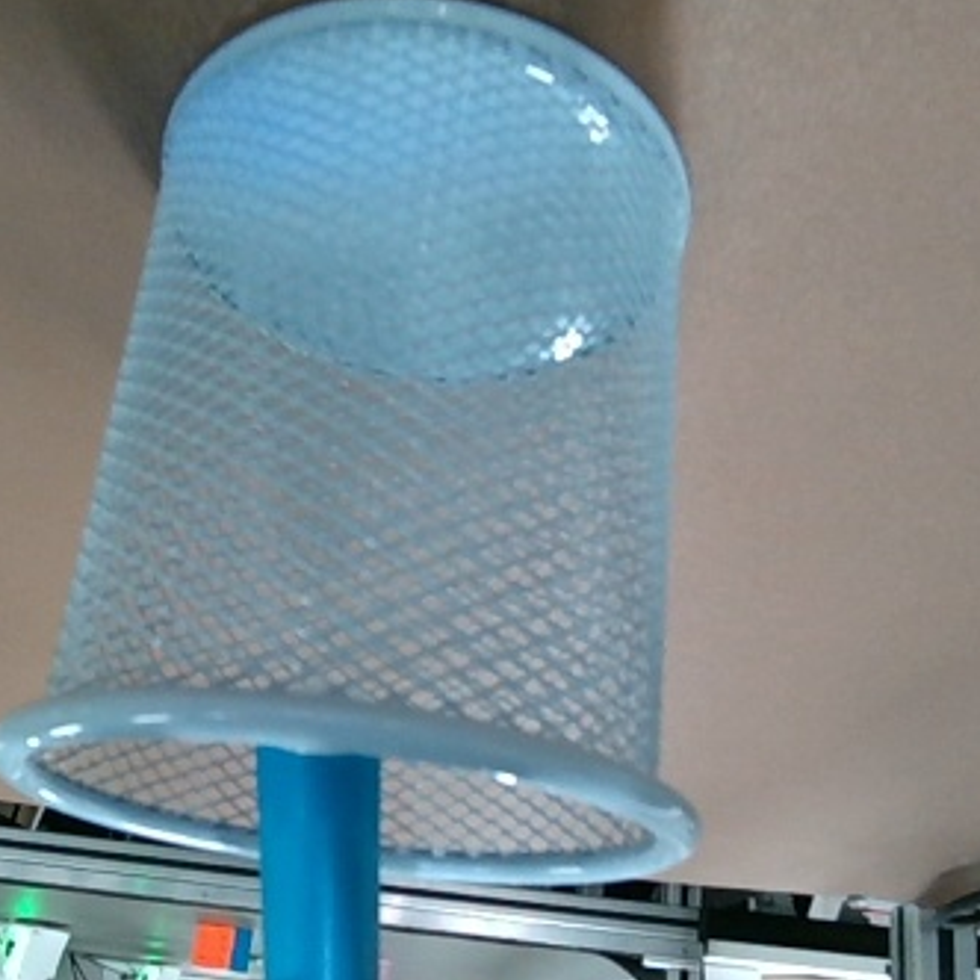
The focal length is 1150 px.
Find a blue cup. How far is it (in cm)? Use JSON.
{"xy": [394, 432], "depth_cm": 12.1}
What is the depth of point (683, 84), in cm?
14.5
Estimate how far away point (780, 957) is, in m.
1.317
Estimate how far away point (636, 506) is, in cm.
13.5
